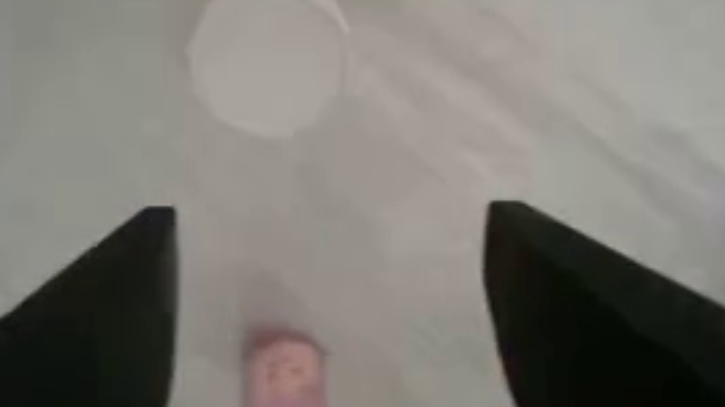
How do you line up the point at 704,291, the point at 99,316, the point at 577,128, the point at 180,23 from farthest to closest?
the point at 704,291 → the point at 577,128 → the point at 180,23 → the point at 99,316

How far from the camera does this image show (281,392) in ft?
0.750

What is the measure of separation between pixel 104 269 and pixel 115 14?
0.418ft

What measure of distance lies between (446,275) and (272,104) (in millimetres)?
106

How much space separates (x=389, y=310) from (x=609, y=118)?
0.251 ft

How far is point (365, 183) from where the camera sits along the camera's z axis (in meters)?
0.225

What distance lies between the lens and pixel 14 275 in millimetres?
234

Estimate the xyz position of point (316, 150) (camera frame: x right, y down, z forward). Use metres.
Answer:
(-0.012, -0.013, 0.220)

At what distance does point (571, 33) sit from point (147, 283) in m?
0.148

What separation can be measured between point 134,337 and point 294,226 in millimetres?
149

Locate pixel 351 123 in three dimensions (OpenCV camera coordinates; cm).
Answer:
(-0.3, -2.0, 21.6)

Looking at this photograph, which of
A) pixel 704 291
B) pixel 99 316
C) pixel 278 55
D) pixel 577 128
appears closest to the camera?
pixel 99 316

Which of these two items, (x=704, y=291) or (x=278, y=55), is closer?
(x=278, y=55)

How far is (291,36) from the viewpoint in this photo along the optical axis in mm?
143

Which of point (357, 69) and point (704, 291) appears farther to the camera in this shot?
point (704, 291)

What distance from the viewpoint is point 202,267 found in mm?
236

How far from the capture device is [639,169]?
228mm

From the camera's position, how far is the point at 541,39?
208 millimetres

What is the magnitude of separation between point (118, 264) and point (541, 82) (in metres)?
0.147

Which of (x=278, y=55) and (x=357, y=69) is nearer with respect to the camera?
(x=278, y=55)

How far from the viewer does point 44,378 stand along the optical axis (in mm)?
65

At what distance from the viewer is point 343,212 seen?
23.0cm

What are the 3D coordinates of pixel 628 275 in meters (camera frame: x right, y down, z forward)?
(0.025, 0.007, 0.089)
